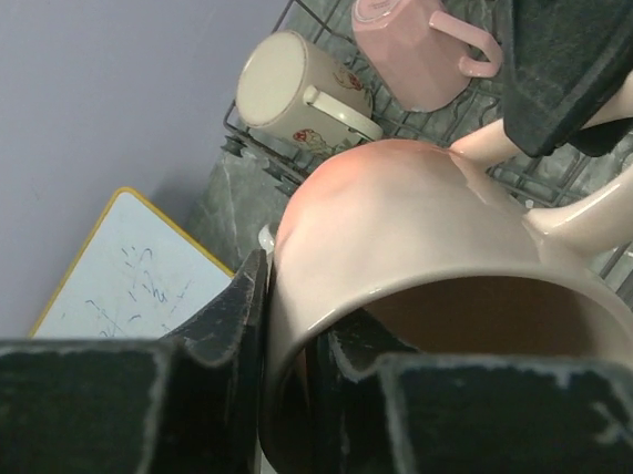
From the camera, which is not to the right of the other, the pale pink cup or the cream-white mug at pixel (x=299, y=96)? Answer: The cream-white mug.
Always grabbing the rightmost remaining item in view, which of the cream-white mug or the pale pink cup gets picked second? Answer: The cream-white mug.
